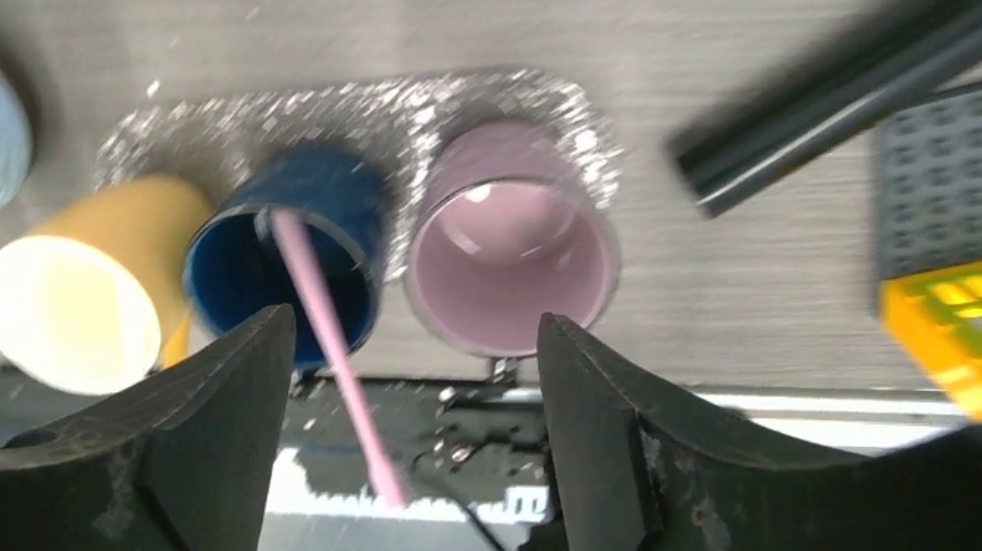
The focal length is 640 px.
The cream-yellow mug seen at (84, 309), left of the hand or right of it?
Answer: left
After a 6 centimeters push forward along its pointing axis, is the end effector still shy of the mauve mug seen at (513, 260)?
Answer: Yes
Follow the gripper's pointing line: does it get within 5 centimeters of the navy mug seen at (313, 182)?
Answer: No
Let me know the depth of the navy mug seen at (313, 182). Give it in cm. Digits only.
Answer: 29
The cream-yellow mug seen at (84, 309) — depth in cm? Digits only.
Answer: 31
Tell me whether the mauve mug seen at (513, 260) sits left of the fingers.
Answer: No
